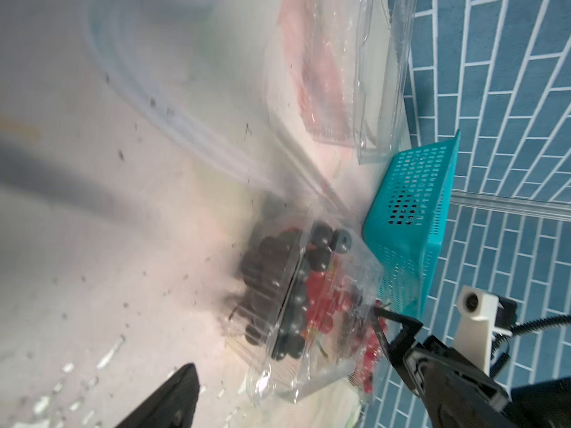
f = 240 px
**How far is the teal basket at pixel 414,207 from the end effector fingertips?
1. 33 centimetres
2. 78 centimetres
3. 51 centimetres**
1. 33 centimetres

